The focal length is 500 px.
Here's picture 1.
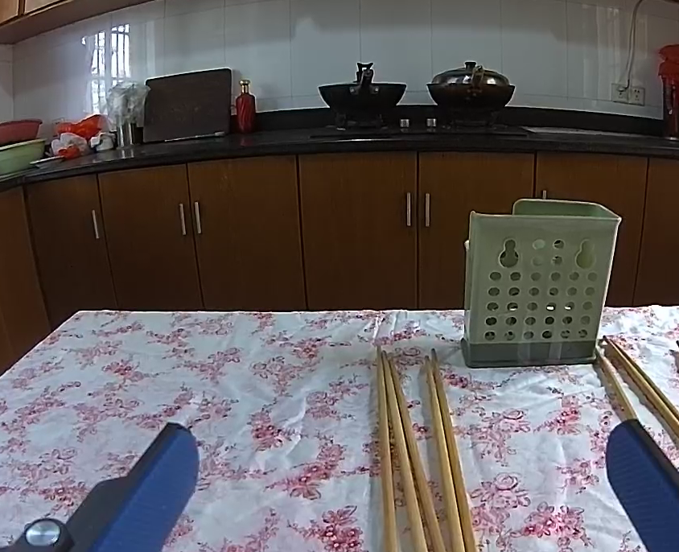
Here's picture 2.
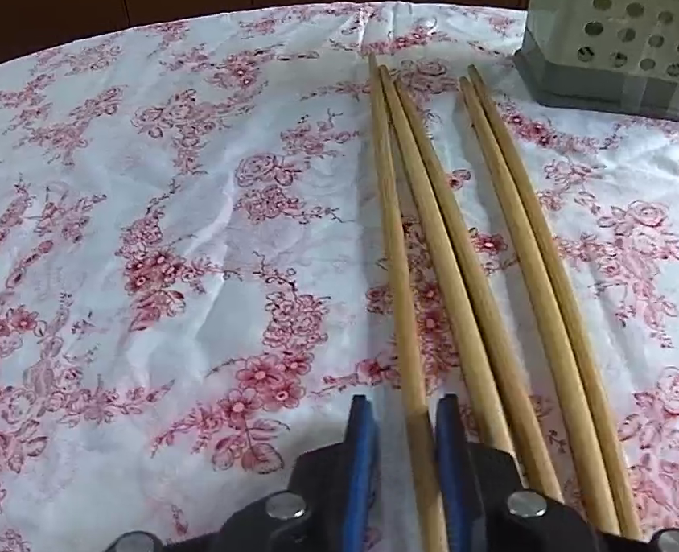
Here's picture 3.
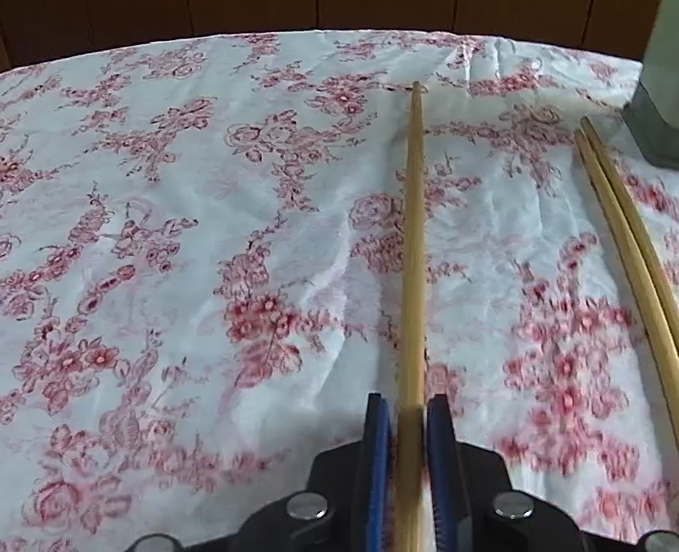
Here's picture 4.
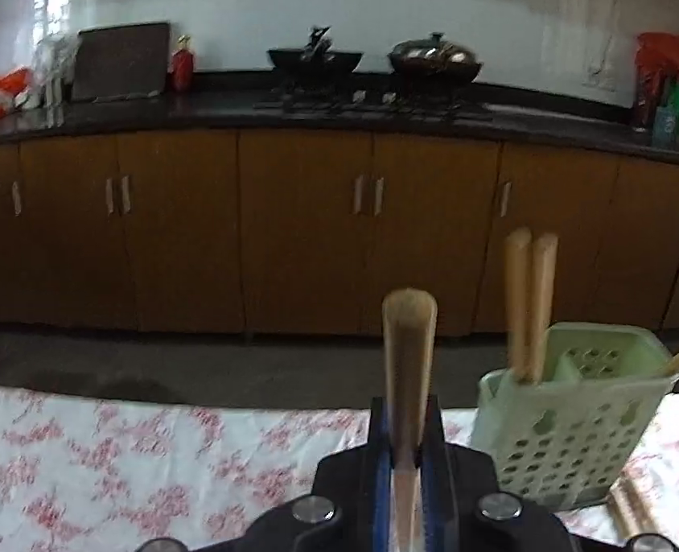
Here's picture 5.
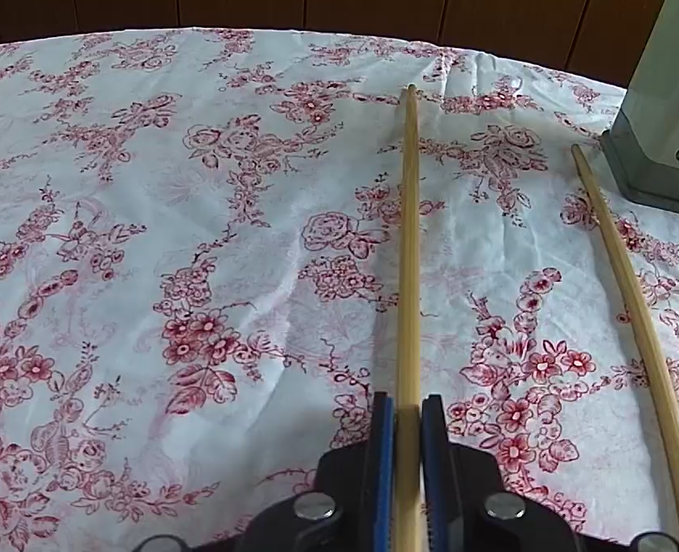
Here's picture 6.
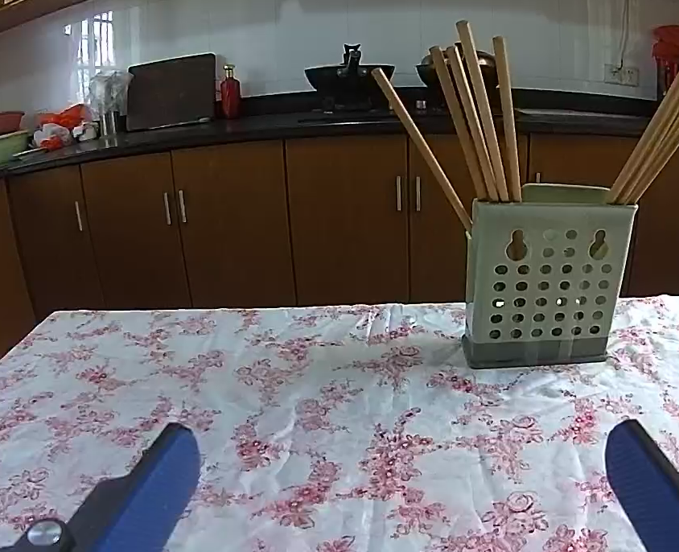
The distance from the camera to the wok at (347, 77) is 152.8 cm.
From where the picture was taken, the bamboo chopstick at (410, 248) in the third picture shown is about 16.4 cm away.
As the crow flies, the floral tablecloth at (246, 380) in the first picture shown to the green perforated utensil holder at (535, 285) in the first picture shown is 26.9 cm.
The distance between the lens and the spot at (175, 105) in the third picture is 24.6 cm.
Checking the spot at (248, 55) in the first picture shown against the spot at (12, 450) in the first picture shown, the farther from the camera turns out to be the spot at (248, 55) in the first picture shown.
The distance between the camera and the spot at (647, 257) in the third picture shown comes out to 15.5 cm.
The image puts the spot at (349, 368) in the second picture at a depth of 13.9 cm.
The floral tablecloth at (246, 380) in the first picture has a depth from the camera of 43.6 cm.
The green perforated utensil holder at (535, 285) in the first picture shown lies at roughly 40.1 cm from the camera.
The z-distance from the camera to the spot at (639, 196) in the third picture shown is 18.4 cm.
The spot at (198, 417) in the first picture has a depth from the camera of 38.2 cm.
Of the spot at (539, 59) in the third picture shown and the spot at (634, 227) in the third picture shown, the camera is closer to the spot at (634, 227) in the third picture shown.
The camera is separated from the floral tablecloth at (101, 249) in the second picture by 17.3 cm.
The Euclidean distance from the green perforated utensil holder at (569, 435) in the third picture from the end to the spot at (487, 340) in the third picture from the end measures 143.4 cm.
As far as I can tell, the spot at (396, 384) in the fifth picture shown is 13.4 cm from the camera.
